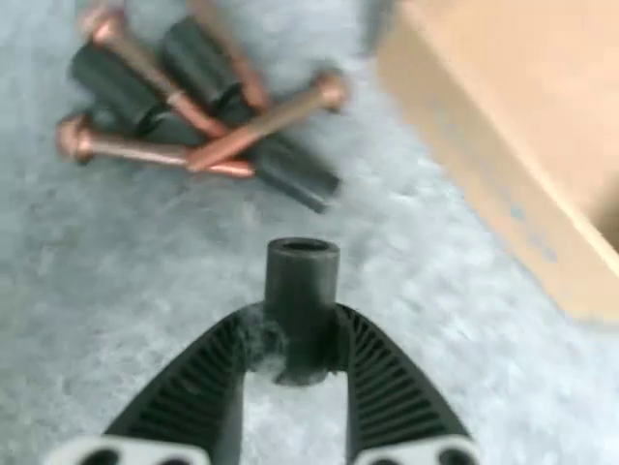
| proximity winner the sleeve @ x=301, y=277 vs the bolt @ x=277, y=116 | the sleeve |
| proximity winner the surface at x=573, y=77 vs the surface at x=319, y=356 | the surface at x=319, y=356 |
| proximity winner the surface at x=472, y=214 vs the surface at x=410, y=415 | the surface at x=410, y=415 |
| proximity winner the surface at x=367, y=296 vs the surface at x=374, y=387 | the surface at x=374, y=387 |
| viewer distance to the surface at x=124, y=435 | 0.076 m |
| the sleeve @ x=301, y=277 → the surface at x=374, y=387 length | 0.032 m |
